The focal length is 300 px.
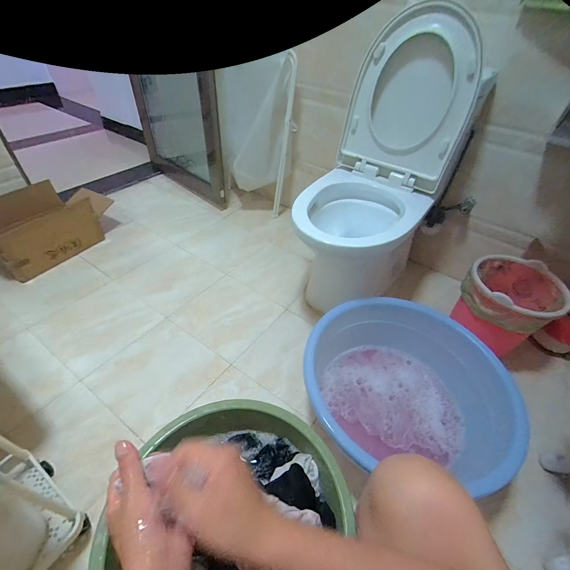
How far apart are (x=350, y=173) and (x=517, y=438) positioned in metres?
0.89

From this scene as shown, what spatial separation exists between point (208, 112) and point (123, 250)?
0.66m

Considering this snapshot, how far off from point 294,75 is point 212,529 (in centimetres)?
133.6

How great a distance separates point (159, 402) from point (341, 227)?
784mm

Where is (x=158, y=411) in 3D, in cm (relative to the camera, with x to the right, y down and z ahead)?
(-33.2, 33.5, 77.9)

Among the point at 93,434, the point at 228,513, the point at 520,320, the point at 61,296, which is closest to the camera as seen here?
the point at 228,513

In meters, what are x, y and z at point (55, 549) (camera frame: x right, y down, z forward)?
(-0.423, 0.490, 0.539)

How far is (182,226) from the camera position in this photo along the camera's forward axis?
1433mm

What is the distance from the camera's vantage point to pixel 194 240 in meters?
1.32

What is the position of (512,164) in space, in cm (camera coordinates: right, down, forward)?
(75.0, -39.3, 99.7)

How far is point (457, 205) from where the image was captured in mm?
1132

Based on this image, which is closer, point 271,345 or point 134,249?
point 271,345

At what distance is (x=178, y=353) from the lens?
90.5cm

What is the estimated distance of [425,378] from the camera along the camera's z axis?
89.0 centimetres

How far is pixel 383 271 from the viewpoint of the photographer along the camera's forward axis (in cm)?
119.2

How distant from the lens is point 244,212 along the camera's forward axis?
1.56m

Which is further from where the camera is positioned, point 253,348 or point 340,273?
point 340,273

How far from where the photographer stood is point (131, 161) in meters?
2.19

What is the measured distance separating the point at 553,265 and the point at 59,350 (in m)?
1.69

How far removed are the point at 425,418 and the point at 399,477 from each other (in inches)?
21.65

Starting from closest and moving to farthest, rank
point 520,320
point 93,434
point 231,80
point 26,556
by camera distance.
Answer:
point 26,556, point 93,434, point 520,320, point 231,80

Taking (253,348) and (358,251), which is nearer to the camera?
(253,348)

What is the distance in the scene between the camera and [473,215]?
3.858ft
